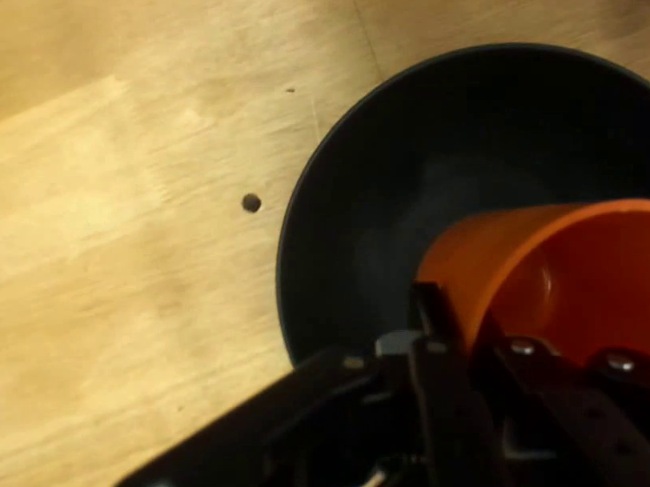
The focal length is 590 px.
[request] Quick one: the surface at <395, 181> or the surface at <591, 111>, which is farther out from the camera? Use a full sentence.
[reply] Comparing the surface at <395, 181> and the surface at <591, 111>, the more distant object is the surface at <395, 181>.
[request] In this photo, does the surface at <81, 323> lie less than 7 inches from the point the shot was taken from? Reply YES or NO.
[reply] NO
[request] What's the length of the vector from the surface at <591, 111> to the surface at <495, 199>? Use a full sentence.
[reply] The distance separating the surface at <591, 111> and the surface at <495, 199> is roughly 2.4 inches.
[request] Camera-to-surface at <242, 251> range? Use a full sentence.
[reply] Measured from the camera, the surface at <242, 251> is 11.5 inches away.
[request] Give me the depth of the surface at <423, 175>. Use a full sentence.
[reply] Looking through the camera, the surface at <423, 175> is about 10.9 inches away.
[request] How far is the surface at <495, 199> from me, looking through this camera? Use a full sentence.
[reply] From the look of it, the surface at <495, 199> is 10.9 inches from the camera.
